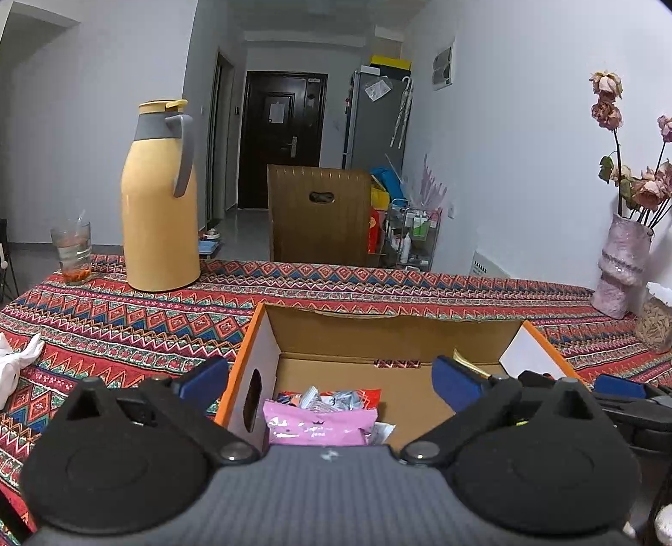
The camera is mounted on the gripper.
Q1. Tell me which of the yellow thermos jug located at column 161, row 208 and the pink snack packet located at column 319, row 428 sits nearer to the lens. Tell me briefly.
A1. That's the pink snack packet.

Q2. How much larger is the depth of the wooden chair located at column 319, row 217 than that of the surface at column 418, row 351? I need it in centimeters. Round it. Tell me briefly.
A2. 77 centimetres more distance.

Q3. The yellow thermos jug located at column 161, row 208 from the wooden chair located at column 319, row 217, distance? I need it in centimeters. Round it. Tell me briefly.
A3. Straight line: 74 centimetres.

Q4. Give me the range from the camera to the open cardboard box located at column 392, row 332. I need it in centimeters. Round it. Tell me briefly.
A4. About 36 centimetres from the camera.

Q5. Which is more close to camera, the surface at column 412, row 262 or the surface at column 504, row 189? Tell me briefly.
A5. The surface at column 504, row 189, it seems.

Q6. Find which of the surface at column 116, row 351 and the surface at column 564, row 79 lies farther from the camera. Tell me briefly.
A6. The farther one is the surface at column 564, row 79.

